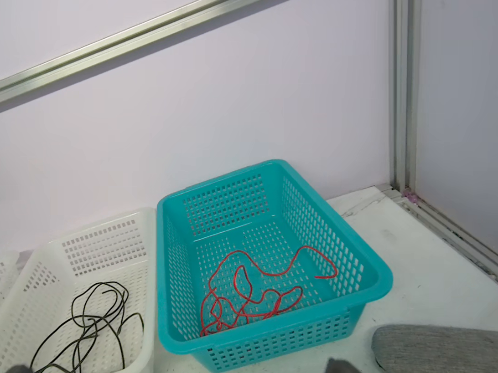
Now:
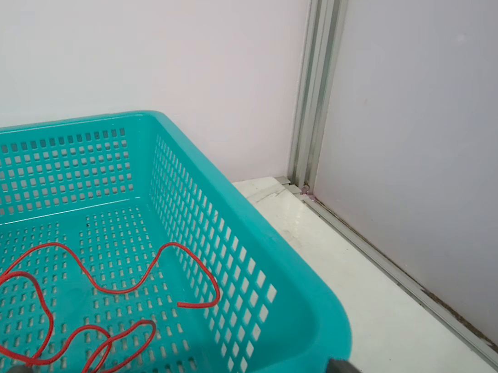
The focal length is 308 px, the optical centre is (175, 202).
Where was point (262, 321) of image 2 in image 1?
[359, 281]
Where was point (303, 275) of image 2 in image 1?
[375, 258]
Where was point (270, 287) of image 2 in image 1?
[360, 264]
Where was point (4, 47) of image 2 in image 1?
[191, 143]
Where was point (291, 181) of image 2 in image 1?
[393, 187]
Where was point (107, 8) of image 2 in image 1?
[245, 108]
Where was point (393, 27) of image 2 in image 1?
[454, 79]
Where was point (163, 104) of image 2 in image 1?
[284, 152]
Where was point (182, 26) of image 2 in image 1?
[292, 104]
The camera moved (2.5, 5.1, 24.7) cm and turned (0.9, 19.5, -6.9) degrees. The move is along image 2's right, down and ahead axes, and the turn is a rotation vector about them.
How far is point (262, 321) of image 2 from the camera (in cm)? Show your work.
Same point in image 1: (359, 281)
Lens distortion: small, but non-square pixels can throw off triangulation
Depth ≈ 16.9 cm
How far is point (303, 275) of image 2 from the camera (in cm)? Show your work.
Same point in image 1: (375, 258)
Lens distortion: small
Without the rotation = (375, 258) rotated by (-0.9, -19.5, 6.9) degrees = (243, 270)
Shift in x = 243 − 303 = -60 px
Pixels from centre = 243 − 175 = 68 px
Depth = (focal length × move right − pixels from centre × move ahead) ÷ shift = (308 × 2.5 − 68 × 24.7) ÷ (-60) = (770 − 1679.6) ÷ (-60) = -909.6 ÷ (-60) = 15.2 cm
